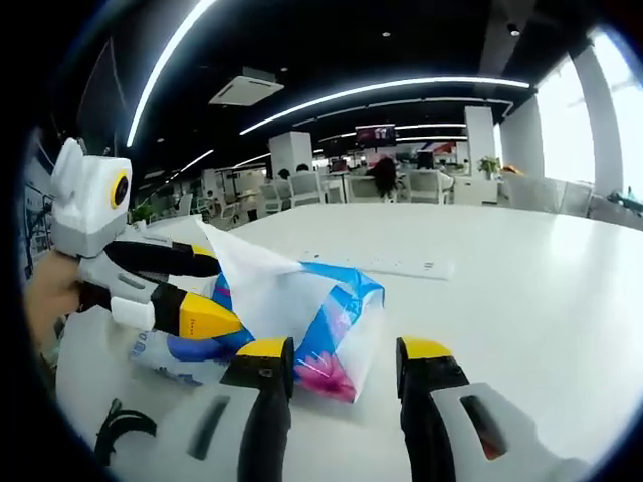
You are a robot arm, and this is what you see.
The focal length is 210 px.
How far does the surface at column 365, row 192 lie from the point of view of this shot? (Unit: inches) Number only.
109.6
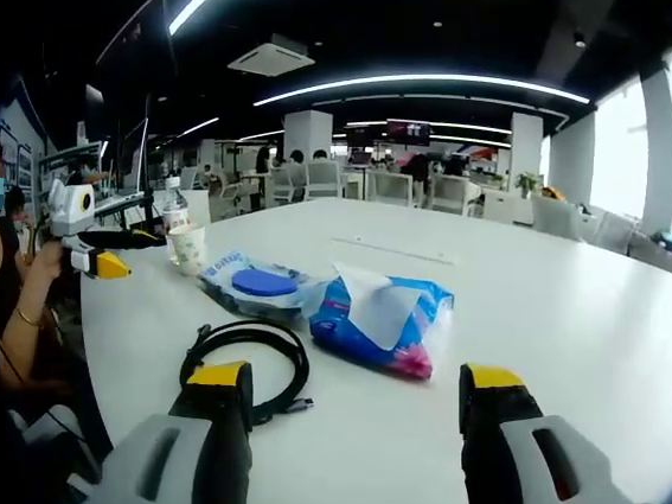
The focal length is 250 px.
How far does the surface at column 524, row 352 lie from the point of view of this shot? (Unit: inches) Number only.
8.5
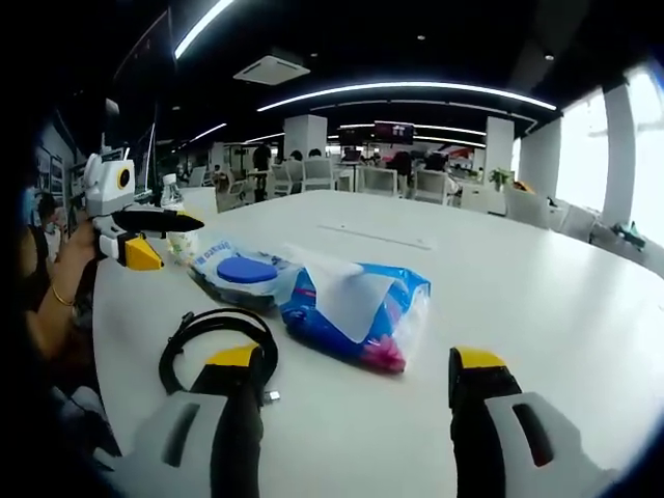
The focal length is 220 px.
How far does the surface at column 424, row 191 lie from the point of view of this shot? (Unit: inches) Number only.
109.4
